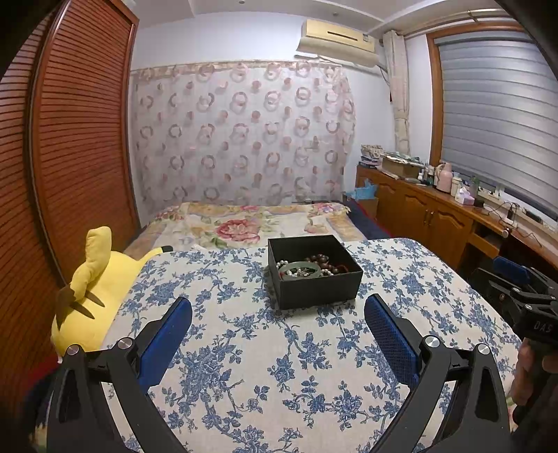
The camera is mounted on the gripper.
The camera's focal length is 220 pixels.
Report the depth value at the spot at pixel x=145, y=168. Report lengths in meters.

1.83m

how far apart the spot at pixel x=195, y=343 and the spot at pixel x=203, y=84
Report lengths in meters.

2.19m

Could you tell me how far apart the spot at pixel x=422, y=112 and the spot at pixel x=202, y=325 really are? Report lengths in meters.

2.44m

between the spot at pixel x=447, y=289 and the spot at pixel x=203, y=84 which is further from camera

the spot at pixel x=203, y=84

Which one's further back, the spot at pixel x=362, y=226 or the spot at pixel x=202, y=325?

the spot at pixel x=362, y=226

